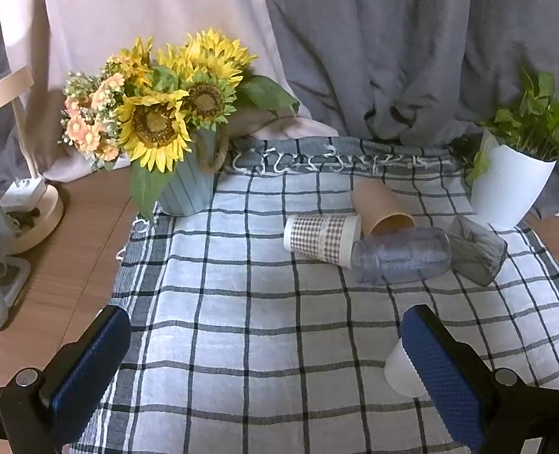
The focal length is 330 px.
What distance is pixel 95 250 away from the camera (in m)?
0.464

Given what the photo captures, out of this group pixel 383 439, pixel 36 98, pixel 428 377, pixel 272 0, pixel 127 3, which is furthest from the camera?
pixel 36 98

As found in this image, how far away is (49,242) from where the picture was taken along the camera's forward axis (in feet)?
1.557

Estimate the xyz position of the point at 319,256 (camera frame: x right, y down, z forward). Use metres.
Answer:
(0.051, 0.038, 0.423)

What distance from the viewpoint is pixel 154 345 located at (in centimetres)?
34.9

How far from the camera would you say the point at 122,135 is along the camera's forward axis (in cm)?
32.2

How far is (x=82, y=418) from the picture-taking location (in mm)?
65

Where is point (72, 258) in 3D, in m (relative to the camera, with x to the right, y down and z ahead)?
(-0.326, 0.054, 0.449)

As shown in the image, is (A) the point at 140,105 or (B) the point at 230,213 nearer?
(A) the point at 140,105

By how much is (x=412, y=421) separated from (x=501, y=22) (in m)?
0.603

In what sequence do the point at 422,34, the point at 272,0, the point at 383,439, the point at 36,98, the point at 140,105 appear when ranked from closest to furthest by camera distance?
the point at 383,439 < the point at 140,105 < the point at 422,34 < the point at 272,0 < the point at 36,98

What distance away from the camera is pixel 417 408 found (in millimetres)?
291

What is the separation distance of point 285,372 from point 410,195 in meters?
0.378

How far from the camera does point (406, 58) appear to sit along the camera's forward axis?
484mm

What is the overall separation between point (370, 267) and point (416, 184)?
27.8cm

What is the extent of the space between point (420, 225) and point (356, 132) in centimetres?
22.1

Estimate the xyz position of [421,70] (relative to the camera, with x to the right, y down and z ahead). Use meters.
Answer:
(0.239, -0.255, 0.468)

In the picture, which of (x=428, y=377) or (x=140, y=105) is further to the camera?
(x=140, y=105)

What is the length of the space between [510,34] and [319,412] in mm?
623

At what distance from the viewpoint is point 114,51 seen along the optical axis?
43.7 centimetres

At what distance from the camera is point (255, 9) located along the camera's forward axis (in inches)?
18.71

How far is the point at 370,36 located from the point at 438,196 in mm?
302

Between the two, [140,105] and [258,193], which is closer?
[140,105]
